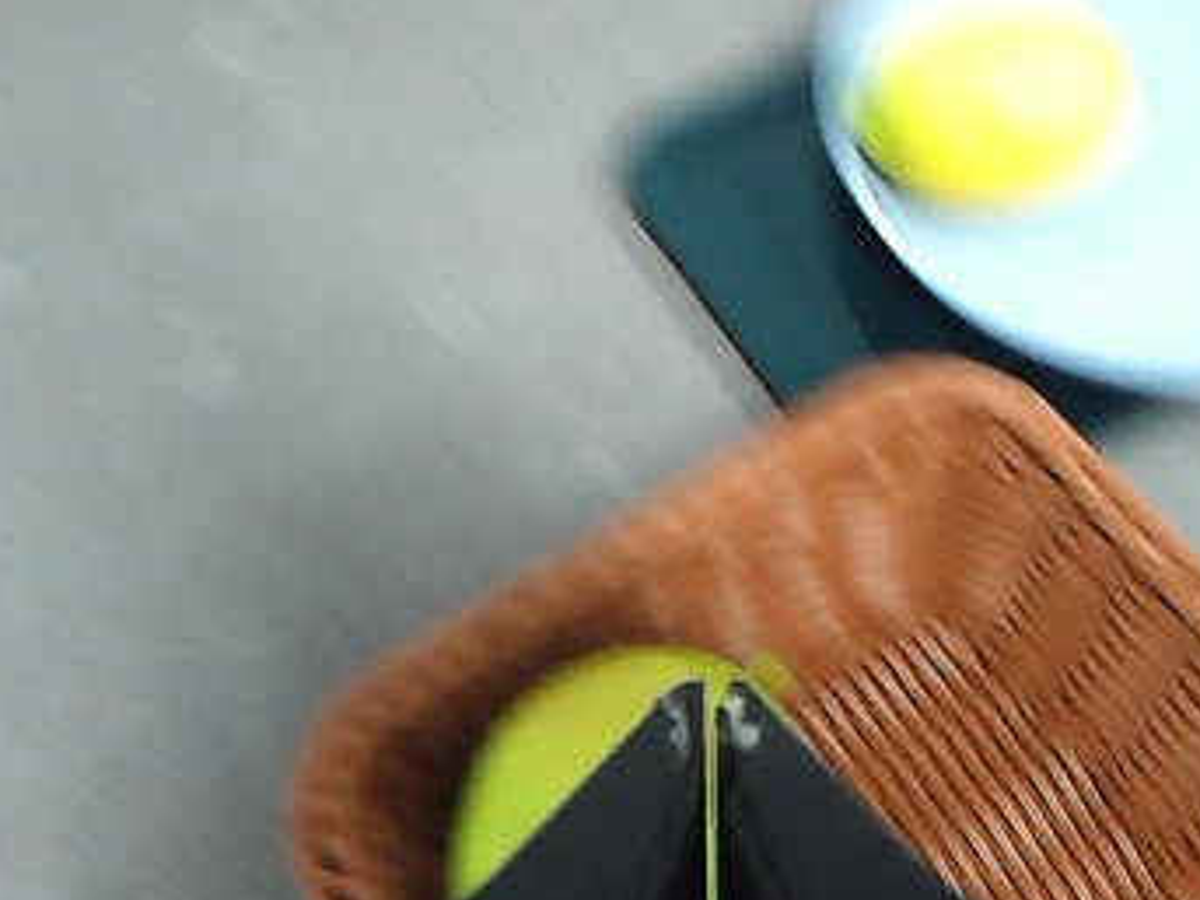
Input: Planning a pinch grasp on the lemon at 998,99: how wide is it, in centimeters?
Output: About 5.7 cm.
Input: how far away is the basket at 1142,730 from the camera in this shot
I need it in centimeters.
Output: About 36.0 cm.
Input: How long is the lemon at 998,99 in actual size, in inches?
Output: About 3.2 in.
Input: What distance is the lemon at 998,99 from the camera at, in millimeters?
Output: About 441 mm.
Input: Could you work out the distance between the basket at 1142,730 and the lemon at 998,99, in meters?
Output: About 0.179 m.
